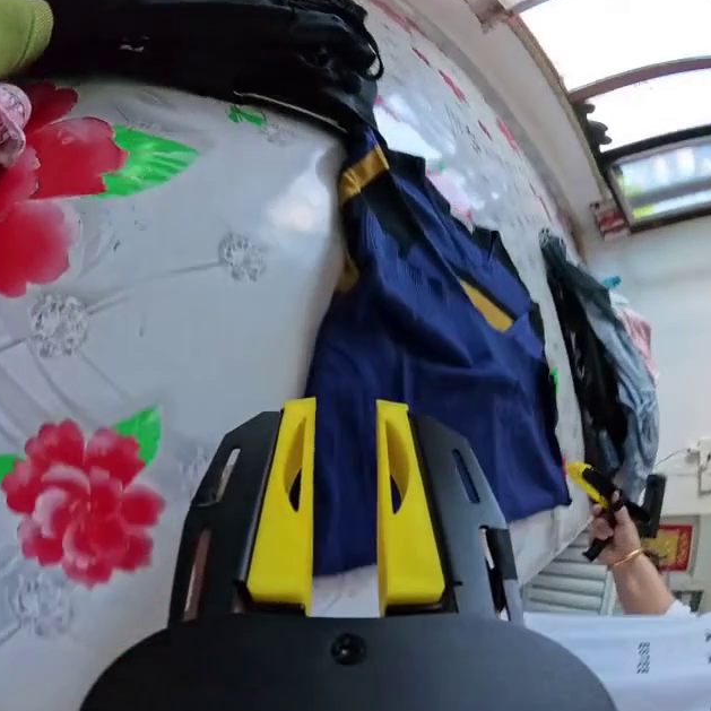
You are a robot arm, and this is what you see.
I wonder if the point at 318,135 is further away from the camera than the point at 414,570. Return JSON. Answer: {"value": true}
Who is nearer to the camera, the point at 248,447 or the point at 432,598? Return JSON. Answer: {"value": "point at 432,598"}
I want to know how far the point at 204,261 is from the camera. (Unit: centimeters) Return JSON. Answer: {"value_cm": 17.0}
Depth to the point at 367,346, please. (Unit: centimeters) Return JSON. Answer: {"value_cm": 22.7}
